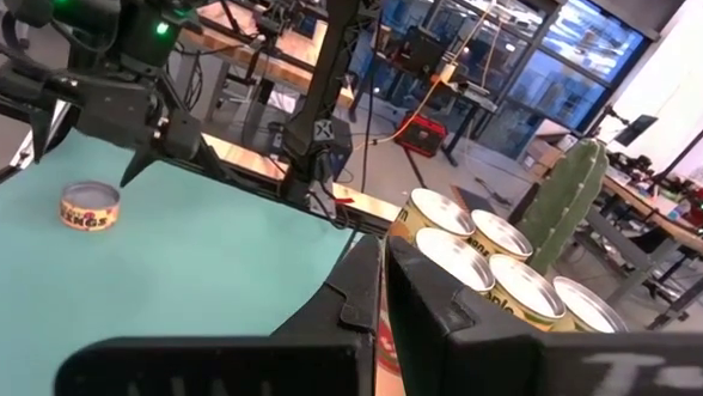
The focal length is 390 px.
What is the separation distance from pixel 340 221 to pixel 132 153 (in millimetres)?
373

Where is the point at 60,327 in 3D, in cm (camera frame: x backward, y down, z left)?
(-36.8, 12.2, 27.5)

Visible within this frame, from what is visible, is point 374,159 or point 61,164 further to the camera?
point 374,159

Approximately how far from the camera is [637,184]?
3.408m

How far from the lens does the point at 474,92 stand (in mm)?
4487

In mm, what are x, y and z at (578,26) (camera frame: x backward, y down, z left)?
(-4437, -1992, -2641)

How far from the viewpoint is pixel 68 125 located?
589 mm

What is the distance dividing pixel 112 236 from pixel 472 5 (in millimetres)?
4731

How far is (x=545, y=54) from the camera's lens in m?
4.569

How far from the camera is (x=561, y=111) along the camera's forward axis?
485.9 cm

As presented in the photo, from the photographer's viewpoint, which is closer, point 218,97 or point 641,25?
point 218,97

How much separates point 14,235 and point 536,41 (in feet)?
16.922

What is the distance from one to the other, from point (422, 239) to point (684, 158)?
4362mm

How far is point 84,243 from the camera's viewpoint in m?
0.455

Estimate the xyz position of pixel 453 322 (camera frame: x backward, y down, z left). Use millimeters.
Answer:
(-61, 20, -16)

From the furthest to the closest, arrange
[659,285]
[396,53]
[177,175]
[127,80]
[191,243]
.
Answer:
1. [396,53]
2. [659,285]
3. [177,175]
4. [191,243]
5. [127,80]

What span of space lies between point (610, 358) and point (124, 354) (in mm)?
43

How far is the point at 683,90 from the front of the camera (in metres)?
3.744

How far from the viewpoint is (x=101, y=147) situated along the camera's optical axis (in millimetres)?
612

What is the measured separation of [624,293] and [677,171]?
1408 millimetres

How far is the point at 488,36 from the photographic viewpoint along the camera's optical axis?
4.460 metres

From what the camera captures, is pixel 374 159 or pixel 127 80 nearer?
pixel 127 80

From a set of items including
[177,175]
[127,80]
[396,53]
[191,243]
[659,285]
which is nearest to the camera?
[127,80]
